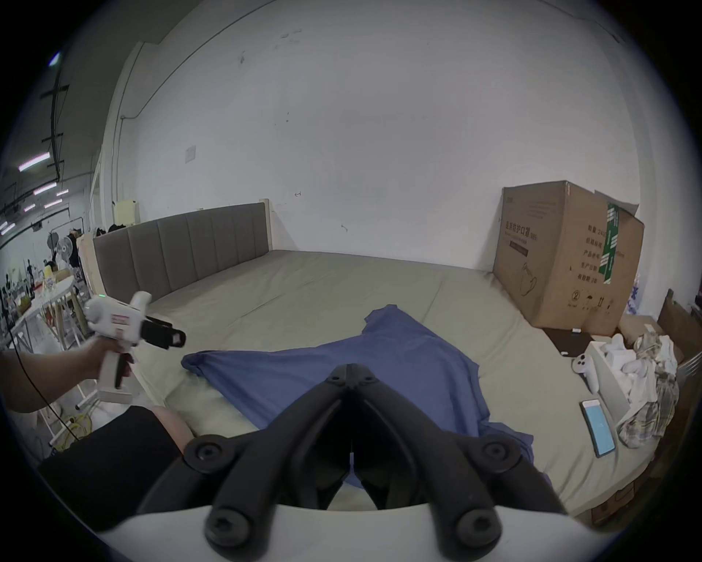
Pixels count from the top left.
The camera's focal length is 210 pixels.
Question: am i right that the spot at pixel (382, 239) is further from camera than the spot at pixel (406, 160)
Reply YES or NO.
Answer: YES

Question: Checking: how far is the spot at pixel (314, 222) from my camera right now in mm?
Answer: 1337 mm

Question: Compare the spot at pixel (264, 262) with the spot at pixel (242, 425): which one is closer to the camera?
Answer: the spot at pixel (242, 425)

Question: At what distance from the camera does the spot at pixel (429, 238) appear in mm?
Answer: 1139 mm

